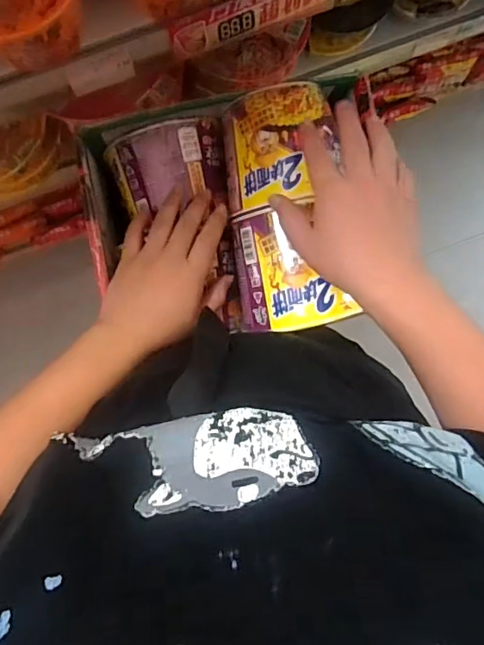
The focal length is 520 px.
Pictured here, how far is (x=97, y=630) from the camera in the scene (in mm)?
196

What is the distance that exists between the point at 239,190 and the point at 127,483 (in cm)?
30.9

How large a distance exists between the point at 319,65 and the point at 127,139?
43.8cm

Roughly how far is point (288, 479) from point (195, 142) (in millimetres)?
365

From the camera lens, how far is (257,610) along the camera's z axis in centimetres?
21.3

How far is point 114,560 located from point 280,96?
1.320ft

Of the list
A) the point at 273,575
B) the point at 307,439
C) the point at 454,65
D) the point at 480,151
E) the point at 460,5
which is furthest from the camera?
the point at 480,151

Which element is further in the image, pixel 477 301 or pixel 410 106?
pixel 477 301

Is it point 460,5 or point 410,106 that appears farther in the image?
point 410,106

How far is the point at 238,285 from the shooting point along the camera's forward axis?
1.725 ft

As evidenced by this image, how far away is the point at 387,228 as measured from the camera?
0.386m

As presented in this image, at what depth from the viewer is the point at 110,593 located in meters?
0.210

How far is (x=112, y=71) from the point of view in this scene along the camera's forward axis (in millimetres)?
520

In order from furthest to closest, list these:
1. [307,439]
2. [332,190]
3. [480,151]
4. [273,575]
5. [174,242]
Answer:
[480,151], [174,242], [332,190], [307,439], [273,575]

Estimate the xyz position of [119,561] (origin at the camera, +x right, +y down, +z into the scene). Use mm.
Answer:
(-51, 97, 225)

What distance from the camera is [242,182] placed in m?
0.487

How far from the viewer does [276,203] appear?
1.477 ft

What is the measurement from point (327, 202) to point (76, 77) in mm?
310

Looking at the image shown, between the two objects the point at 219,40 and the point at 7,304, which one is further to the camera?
the point at 7,304

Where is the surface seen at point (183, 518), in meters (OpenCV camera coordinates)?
(-0.028, 0.089, 0.253)

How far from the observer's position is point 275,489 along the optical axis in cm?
26.3

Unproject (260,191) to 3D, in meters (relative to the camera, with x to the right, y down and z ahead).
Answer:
(0.017, -0.124, 0.477)

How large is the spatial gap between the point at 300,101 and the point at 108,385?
1.008 ft
